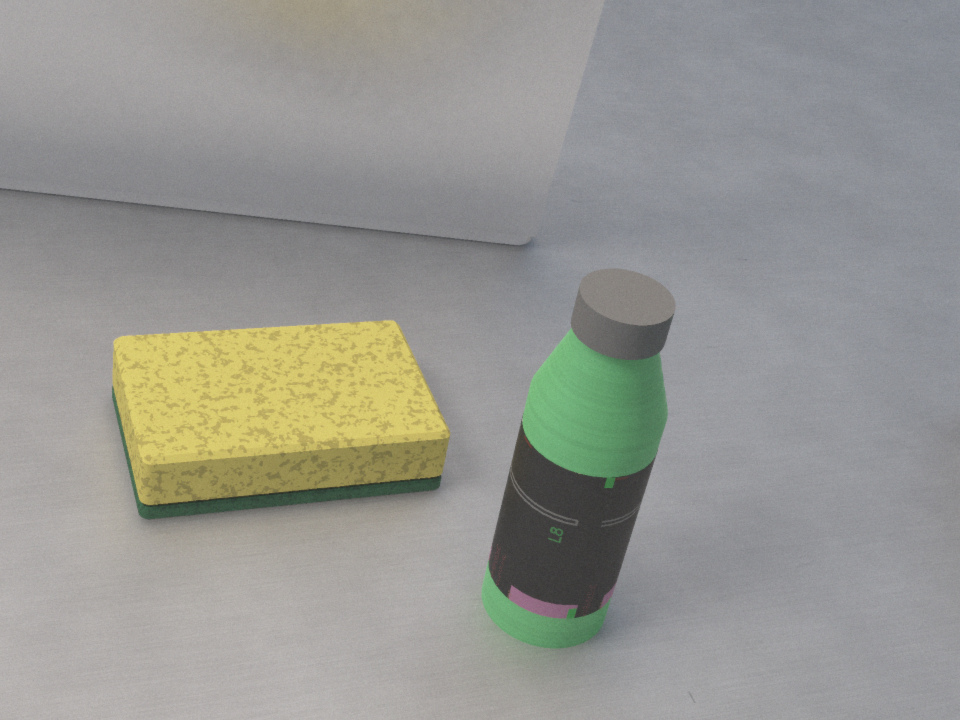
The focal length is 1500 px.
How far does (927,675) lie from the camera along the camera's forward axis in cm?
53.7

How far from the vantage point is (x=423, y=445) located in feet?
1.816

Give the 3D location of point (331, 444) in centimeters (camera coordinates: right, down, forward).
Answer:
(-5.3, 3.0, 54.0)

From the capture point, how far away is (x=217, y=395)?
1.803 feet

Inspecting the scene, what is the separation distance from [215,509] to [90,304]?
136 millimetres

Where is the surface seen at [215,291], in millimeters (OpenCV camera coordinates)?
(-115, -30, 651)

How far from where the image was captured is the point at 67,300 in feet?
2.060

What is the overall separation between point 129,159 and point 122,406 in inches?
6.37

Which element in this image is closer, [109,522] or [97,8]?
[109,522]

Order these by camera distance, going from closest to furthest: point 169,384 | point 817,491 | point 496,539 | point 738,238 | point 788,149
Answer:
point 496,539 < point 169,384 < point 817,491 < point 738,238 < point 788,149

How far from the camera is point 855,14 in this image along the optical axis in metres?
1.043

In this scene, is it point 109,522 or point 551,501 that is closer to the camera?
point 551,501

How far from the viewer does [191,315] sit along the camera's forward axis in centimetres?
63.4

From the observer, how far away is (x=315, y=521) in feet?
1.794

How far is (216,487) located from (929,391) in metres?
0.335

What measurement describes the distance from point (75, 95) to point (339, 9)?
124 mm

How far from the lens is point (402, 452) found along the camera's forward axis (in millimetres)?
552
